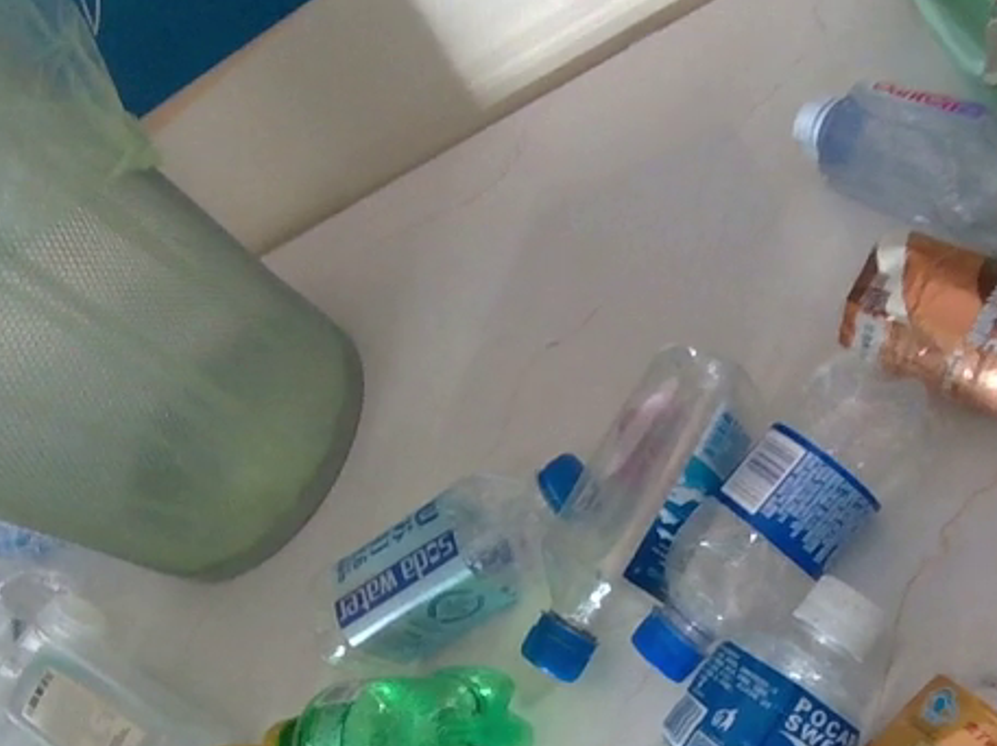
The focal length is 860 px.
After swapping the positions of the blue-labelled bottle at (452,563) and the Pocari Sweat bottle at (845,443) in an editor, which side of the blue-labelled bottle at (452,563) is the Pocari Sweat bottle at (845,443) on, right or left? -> left
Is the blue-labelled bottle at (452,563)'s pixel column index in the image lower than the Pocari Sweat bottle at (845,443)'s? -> yes
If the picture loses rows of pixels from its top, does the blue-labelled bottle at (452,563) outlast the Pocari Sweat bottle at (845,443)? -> yes
